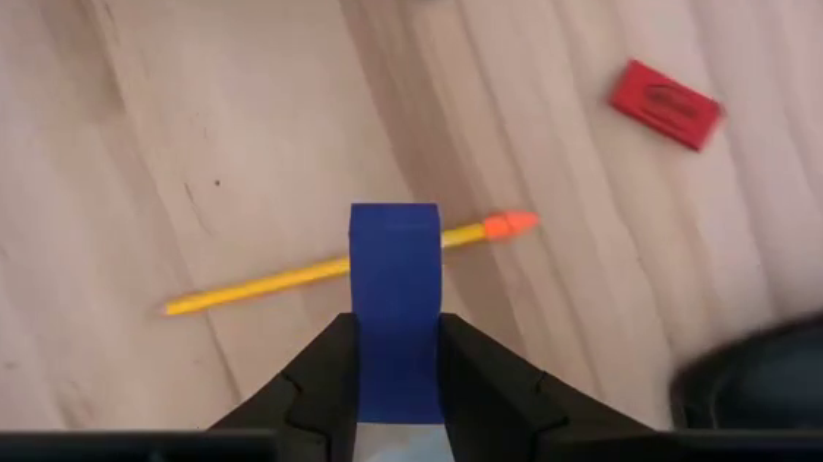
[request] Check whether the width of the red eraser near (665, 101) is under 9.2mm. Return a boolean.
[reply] false
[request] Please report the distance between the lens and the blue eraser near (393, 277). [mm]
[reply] 102mm
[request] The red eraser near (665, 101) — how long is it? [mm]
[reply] 49mm
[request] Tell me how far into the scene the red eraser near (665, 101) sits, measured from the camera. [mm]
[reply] 206mm
